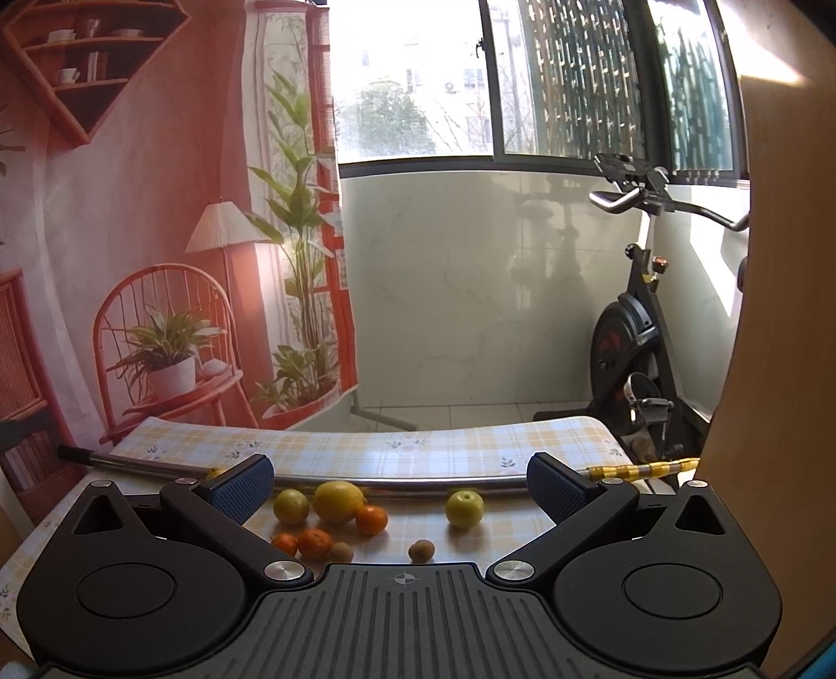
**Question:** If you're looking at the yellow-green fruit at (291, 505) in the image and want to look at the green apple next, which way do you shift your gaze, right or left?
**Answer:** right

**Question:** For the yellow-green fruit at (291, 505) to come early in a sideways sweep across the picture, which side should the sweep start on, right or left?
**Answer:** left

**Question:** If the lemon and the green apple were packed in a box in reverse order from how the photo shows them, which side would the green apple be on, right or left?
**Answer:** left

